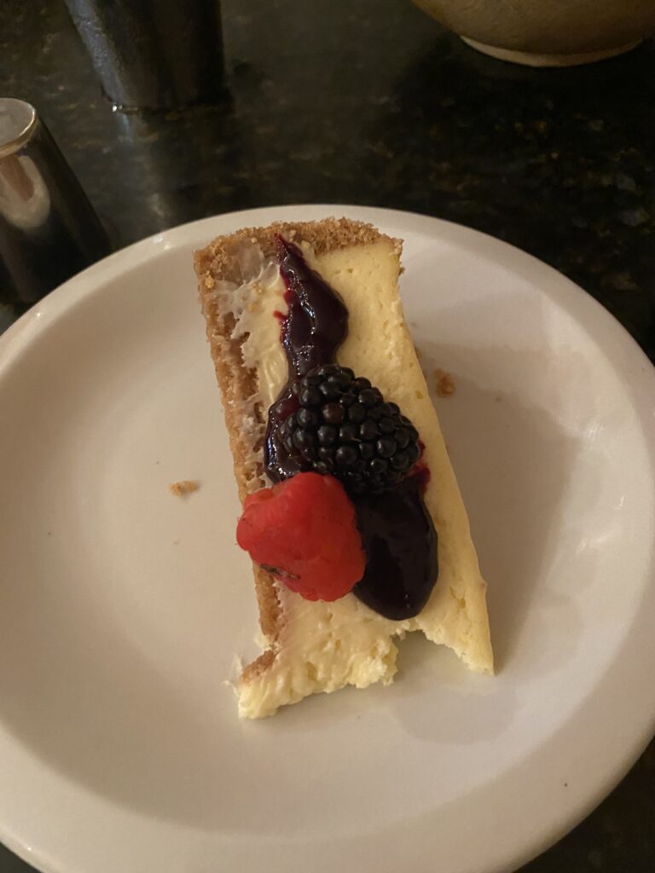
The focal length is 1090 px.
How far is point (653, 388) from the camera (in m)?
0.224
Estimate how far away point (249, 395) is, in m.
0.230
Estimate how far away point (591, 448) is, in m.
0.225
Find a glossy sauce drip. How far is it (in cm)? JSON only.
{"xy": [377, 513], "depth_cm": 20.4}
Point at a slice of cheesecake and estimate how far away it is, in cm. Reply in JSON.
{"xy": [247, 403], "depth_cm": 22.8}
